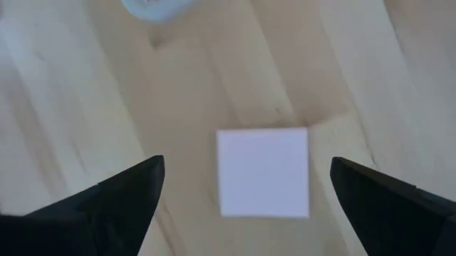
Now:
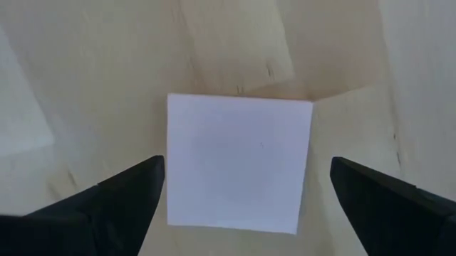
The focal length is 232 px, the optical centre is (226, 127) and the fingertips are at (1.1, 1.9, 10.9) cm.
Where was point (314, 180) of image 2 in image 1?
[316, 180]
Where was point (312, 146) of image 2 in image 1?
[311, 156]
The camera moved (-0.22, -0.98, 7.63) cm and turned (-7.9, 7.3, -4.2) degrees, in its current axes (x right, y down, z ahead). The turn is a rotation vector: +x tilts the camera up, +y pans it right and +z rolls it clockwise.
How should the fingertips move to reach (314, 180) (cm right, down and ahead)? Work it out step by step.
In image 1: (316, 180)
Lens distortion: small
With the camera's turn undone = (316, 180) rotated by (7.9, -7.3, 4.2) degrees = (279, 151)
Disparity in x = 279 - 314 = -35 px
Pixels from centre = 279 - 226 = 53 px
Depth = (focal length * move right - pixels from centre * move ahead) / disparity = (232 * (-0.22) - 53 * 7.63) / (-35) = (-51.04 - 404.39) / (-35) = -455.43 / (-35) = 13.0 cm
Right of the camera = (x - centre x) * depth / focal length = (314 - 226) * 13.0 / 232 = 4.9 cm
Down from the camera = (y - centre y) * depth / focal length = (180 - 127) * 13.0 / 232 = 3.0 cm
From the fingertips = (right, down, depth) - fingertips = (4.9, 3.0, 13.0) - (1.1, 1.9, 10.9) = (3.8, 1.1, 2.1) cm
Between the fingers? no
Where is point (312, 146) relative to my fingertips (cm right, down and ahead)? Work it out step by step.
In image 1: (311, 156)
Lens distortion: small
With the camera's turn undone = (311, 156) rotated by (7.9, -7.3, 4.2) degrees = (277, 128)
Disparity in x = 277 - 312 = -35 px
Pixels from centre = 277 - 226 = 51 px
Depth = (focal length * move right - pixels from centre * move ahead) / disparity = (232 * (-0.22) - 51 * 7.63) / (-35) = (-51.04 - 389.13) / (-35) = -440.17 / (-35) = 12.6 cm
Right of the camera = (x - centre x) * depth / focal length = (312 - 226) * 12.6 / 232 = 4.7 cm
Down from the camera = (y - centre y) * depth / focal length = (146 - 127) * 12.6 / 232 = 1.0 cm
From the fingertips = (right, down, depth) - fingertips = (4.7, 1.0, 12.6) - (1.1, 1.9, 10.9) = (3.6, -0.9, 1.7) cm
Between the fingers? no
